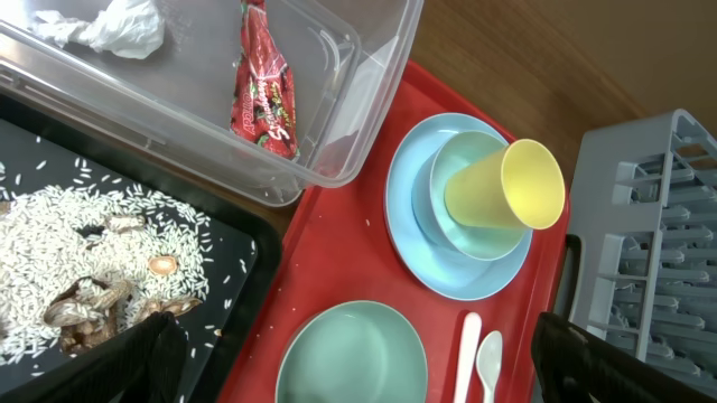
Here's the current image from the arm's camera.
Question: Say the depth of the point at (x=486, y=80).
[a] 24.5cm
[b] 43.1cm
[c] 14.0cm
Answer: b

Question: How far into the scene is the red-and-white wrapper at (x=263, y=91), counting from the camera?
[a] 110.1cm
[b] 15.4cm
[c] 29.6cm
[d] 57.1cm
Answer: c

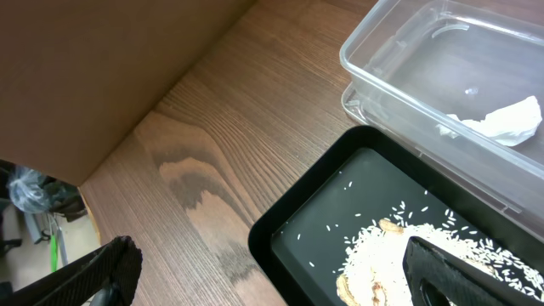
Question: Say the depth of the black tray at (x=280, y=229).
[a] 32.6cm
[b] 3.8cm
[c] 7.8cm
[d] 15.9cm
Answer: a

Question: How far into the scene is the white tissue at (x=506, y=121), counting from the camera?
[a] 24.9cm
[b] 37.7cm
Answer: a

